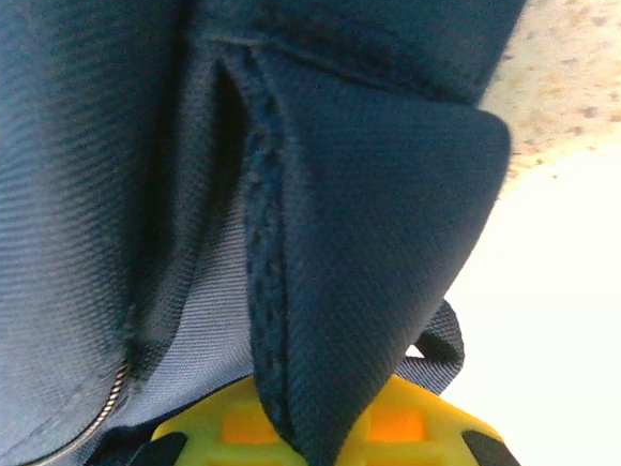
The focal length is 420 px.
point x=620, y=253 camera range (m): 0.113
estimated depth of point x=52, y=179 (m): 0.057
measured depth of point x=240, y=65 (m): 0.060
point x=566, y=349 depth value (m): 0.130
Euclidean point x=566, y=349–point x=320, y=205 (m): 0.115
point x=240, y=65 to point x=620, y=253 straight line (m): 0.113
